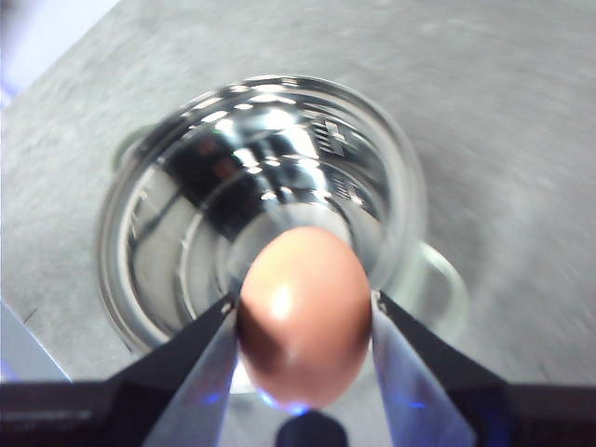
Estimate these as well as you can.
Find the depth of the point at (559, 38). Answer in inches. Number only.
18.1

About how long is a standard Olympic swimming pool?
50 metres

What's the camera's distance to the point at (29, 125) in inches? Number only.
24.6

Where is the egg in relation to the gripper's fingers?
The egg is between the two fingers of the gripper.

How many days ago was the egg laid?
The photo can't show how many days ago the egg was laid.

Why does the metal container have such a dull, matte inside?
The inside of the metal container isn't dull or matte; it is shiny and reflective.

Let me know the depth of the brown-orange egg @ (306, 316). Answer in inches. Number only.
4.3

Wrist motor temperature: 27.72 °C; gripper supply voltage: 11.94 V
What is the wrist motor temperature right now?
The wrist motor temperature is 27.72 °C.

